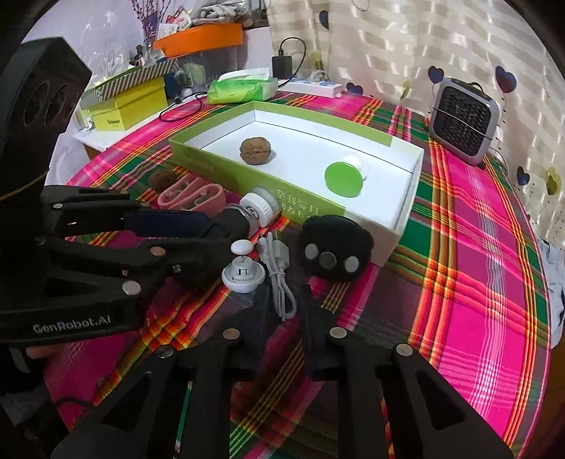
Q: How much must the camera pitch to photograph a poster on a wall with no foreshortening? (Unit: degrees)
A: 49
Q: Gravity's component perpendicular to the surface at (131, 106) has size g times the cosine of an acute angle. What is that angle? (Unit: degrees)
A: 87
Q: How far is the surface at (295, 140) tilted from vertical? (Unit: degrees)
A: 89
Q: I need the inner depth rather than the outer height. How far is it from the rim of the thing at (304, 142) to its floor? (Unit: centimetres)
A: 3.4
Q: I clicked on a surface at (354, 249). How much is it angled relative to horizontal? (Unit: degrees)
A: 54
